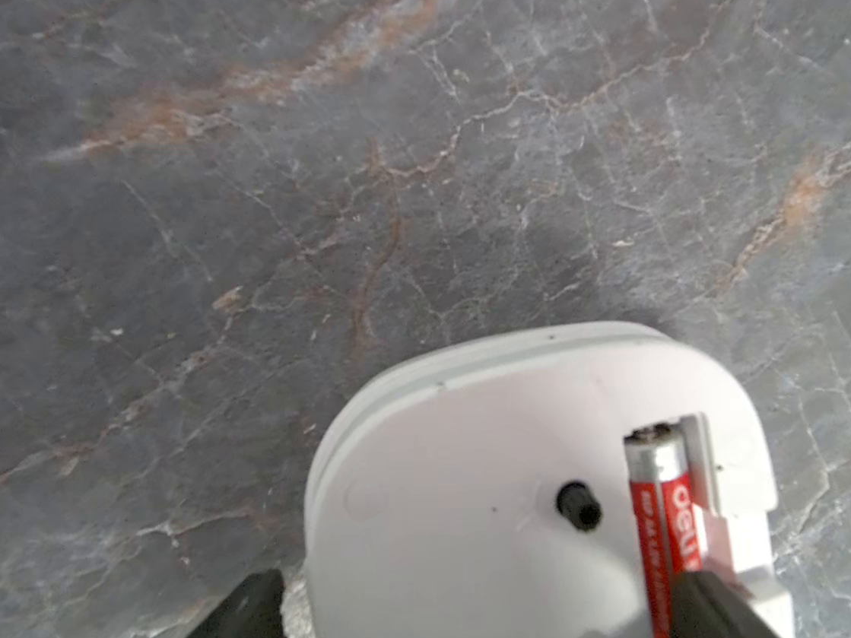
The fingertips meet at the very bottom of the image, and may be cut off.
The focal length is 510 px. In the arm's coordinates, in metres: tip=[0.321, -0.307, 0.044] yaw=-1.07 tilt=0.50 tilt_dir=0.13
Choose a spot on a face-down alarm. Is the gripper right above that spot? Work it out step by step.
Face-down alarm: at (459, 506)
Going straight down, the gripper lands at: (468, 606)
Offset right in the picture: about -0.003 m
Offset up in the picture: about 0.020 m
Picture right, in the arm's axes = (cos(yaw), sin(yaw)) = (cos(-1.07), sin(-1.07)) = (0.480, -0.877)
Picture up, in the arm's axes = (-sin(yaw), cos(yaw)) = (0.877, 0.480)
Move = offset right * picture right + offset up * picture up = -0.003 * (0.480, -0.877) + 0.020 * (0.877, 0.480) = (0.016, 0.012) m
New position = tip + move = (0.321, -0.307) + (0.016, 0.012) = (0.337, -0.295) m
Distance to move = sqrt(0.016^2 + 0.012^2) = 0.02000 m
Lined up (within 0.02 m)? 0.02000 >= 0.02, so no
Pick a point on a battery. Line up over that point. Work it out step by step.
Battery: at (660, 531)
Going straight down, the gripper lands at: (468, 606)
Offset right in the picture: about 0.034 m
Offset up in the picture: about 0.014 m
Picture right, in the arm's axes = (cos(yaw), sin(yaw)) = (cos(-1.07), sin(-1.07)) = (0.480, -0.877)
Picture up, in the arm's axes = (-sin(yaw), cos(yaw)) = (0.877, 0.480)
Move = offset right * picture right + offset up * picture up = 0.034 * (0.480, -0.877) + 0.014 * (0.877, 0.480) = (0.029, -0.023) m
New position = tip + move = (0.321, -0.307) + (0.029, -0.023) = (0.350, -0.330) m
Distance to move = sqrt(0.029^2 + (-0.023)^2) = 0.037 m
Lined up already (within 0.02 m)? 0.037 >= 0.02, so no
